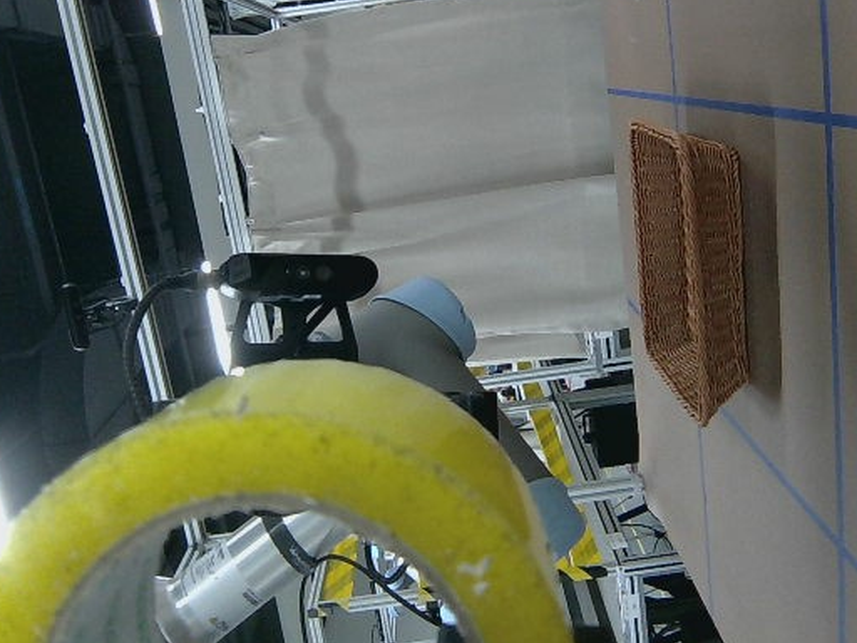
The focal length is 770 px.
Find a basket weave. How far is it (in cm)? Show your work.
Position in the image: (685, 178)
Opposite edges: (683, 136), (702, 423)
Apparent size = √((702 - 683)² + (423 - 136)²) = 288 px
True size ≈ 32.2 cm
Distance = focal length · true size / apparent size = 770 · 32.2 / 288 = 86.1 cm
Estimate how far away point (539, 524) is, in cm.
12.6
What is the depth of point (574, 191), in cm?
195.1
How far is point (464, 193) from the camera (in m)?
1.98
